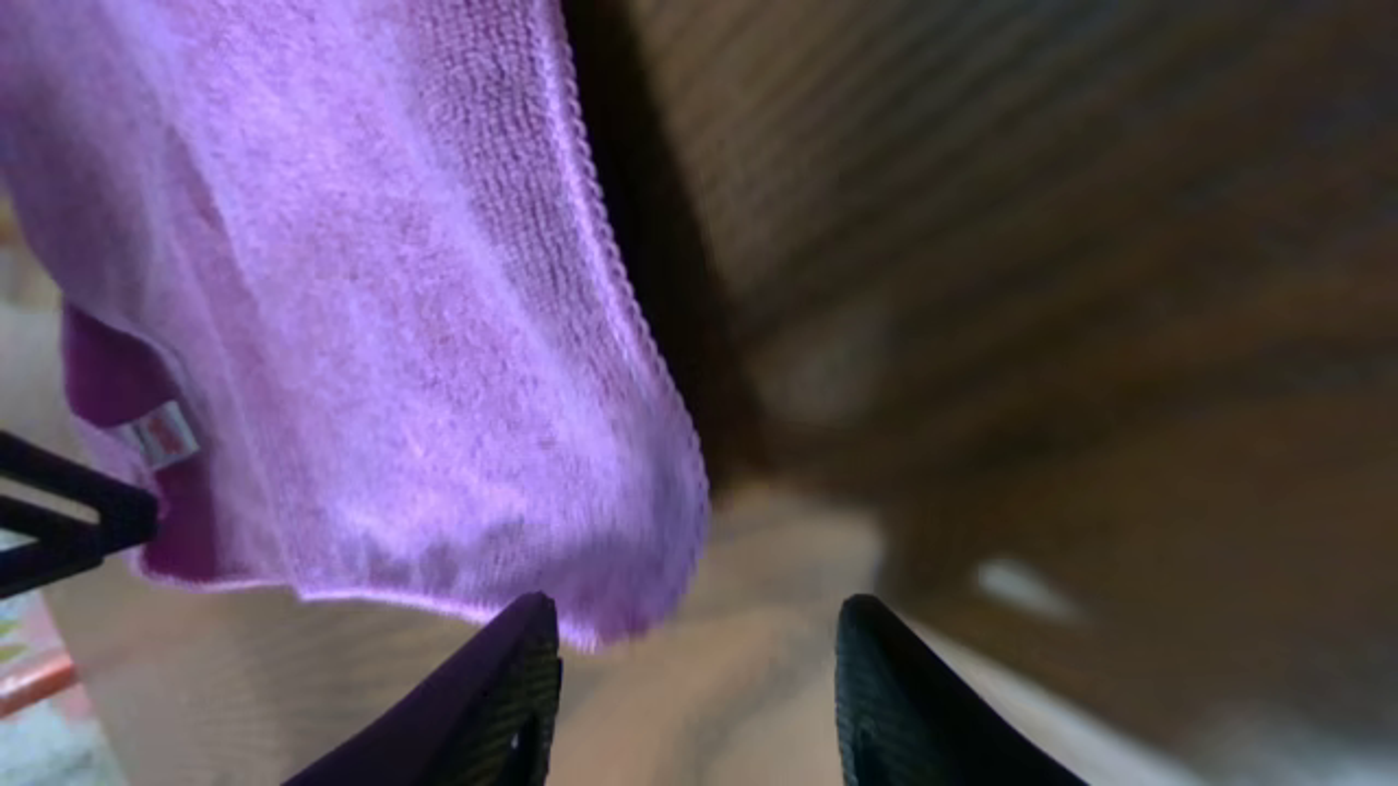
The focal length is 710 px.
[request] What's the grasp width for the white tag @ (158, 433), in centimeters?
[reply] 1.9
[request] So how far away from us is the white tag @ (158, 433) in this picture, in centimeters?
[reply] 24.9
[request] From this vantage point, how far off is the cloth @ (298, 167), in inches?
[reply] 6.3
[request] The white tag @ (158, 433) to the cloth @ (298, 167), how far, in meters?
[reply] 0.149
